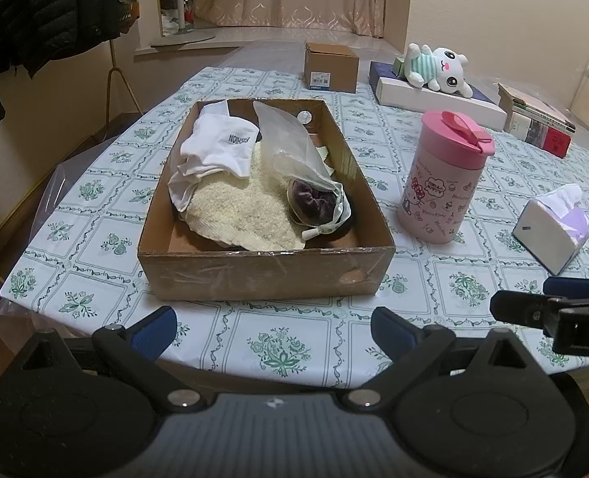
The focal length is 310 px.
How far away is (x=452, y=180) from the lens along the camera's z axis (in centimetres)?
29.6

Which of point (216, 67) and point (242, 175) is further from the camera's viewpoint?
point (216, 67)

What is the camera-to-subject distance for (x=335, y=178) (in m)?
0.421

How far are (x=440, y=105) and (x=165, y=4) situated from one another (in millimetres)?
1823

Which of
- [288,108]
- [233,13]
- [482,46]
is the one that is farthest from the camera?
[233,13]

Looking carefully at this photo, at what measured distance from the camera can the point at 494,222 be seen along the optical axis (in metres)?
0.386

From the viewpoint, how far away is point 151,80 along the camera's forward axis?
1.506 m

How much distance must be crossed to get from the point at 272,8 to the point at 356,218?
7.214ft

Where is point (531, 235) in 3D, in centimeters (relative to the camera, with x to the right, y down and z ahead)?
(33.3, -0.3, 33.7)

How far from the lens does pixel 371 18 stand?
171.3cm

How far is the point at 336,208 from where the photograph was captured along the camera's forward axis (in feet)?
0.970

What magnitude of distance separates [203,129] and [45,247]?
251mm

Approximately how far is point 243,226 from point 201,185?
63mm

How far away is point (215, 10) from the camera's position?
1793 millimetres

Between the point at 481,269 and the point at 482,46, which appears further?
the point at 482,46

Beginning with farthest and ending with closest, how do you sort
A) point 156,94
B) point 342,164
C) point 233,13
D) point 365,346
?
point 233,13 > point 156,94 > point 342,164 > point 365,346

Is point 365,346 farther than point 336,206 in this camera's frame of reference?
No

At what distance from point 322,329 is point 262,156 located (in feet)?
0.590

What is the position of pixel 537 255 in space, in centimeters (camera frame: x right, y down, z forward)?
(34.3, 2.4, 33.2)

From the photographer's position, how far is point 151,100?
5.254 ft

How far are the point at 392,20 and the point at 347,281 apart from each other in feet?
6.450

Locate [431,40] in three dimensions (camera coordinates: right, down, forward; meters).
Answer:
(0.726, -1.012, 1.227)

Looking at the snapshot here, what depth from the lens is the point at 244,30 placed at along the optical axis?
1718mm
